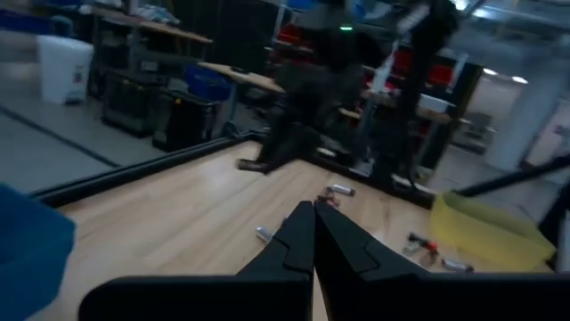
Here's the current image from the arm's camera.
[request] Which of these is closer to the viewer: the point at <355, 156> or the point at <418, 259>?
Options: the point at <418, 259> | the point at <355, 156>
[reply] the point at <355, 156>
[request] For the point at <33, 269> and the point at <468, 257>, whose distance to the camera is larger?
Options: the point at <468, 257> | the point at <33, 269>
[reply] the point at <468, 257>
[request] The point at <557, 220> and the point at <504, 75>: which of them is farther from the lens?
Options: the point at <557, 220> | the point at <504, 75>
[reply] the point at <504, 75>
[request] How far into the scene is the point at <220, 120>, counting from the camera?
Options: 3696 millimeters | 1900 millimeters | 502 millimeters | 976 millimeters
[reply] 3696 millimeters
